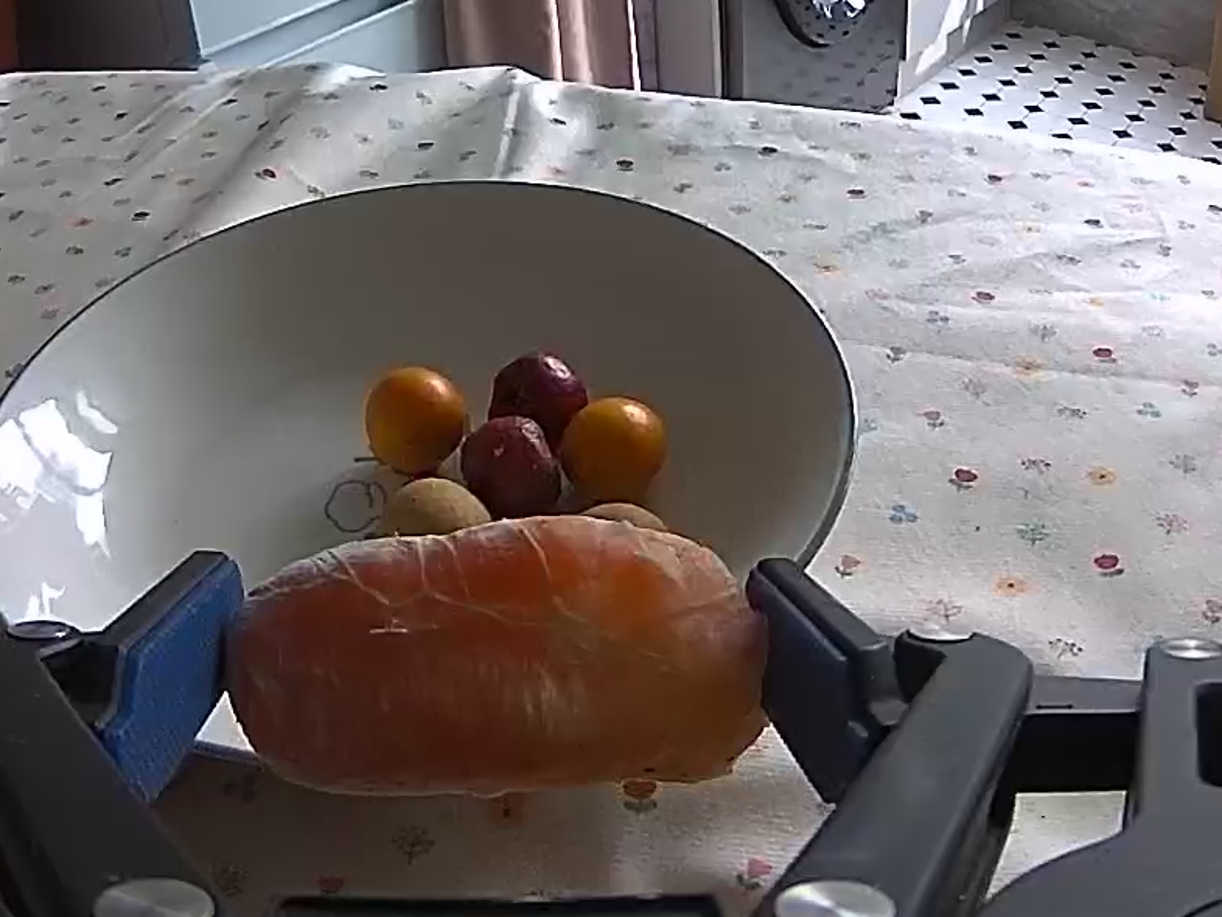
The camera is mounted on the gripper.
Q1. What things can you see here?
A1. I can see a gripper holding an orange oblong item, a white dish with small round orange, dark red and tan items in it, a flowered tablecloth, a tiled floor, and some furniture and a front-loading appliance in the background.

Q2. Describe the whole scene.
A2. A dark gripper with blue pads holds an orange, oblong piece of what looks like produce in front of a white, dark-rimmed dish. Small round items in orange, dark red and tan sit in the dish, which rests on a cloth printed with little flowers. Behind the table there are cabinets, a pinkish curtain-like fabric, an appliance with a round door, and a black and white tiled floor in sunlight.

Q3. How far is the object seen at 495,655 from where the picture was taken? (in inches)
A3. 4.9

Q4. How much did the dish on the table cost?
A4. I can't tell what the dish cost from a photo.

Q5. What is the longest measurement of the object seen at 495,655? (in inches)
A5. 2.4

